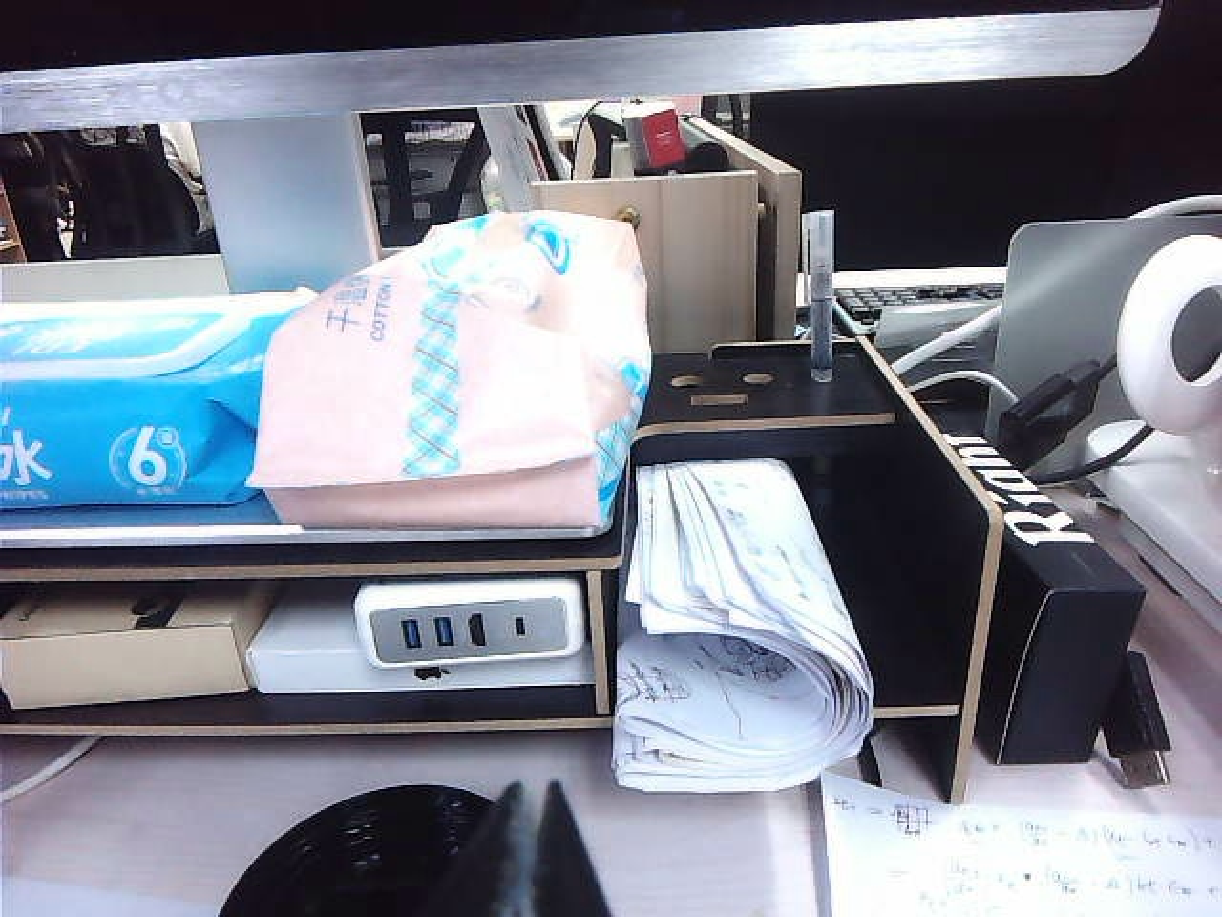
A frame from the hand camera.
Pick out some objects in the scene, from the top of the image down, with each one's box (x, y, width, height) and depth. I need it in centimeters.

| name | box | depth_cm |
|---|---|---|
| gray marker pen | [802, 210, 32, 172] | 38.8 |
| pink tissue package | [248, 212, 403, 317] | 27.3 |
| blue wet wipes package | [0, 288, 315, 222] | 29.0 |
| black desk organizer | [0, 342, 1002, 458] | 35.6 |
| black cable adapter | [997, 355, 120, 113] | 49.4 |
| black box | [945, 434, 199, 330] | 30.9 |
| folded white paper | [613, 460, 260, 331] | 31.5 |
| white box | [246, 581, 348, 112] | 32.6 |
| cardboard box | [0, 583, 273, 126] | 31.5 |
| handwritten paper sheet | [821, 774, 401, 143] | 30.2 |
| black round plate | [220, 785, 271, 132] | 30.3 |

